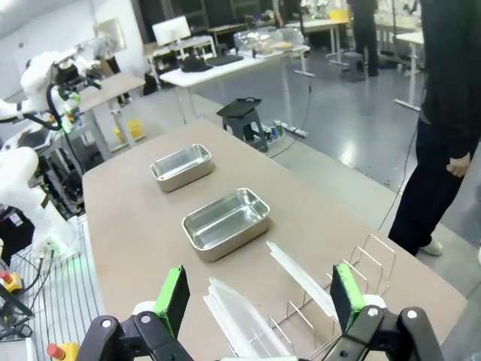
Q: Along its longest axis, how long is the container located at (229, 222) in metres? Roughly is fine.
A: 0.19 metres
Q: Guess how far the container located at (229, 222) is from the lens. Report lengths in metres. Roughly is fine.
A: 0.66 metres
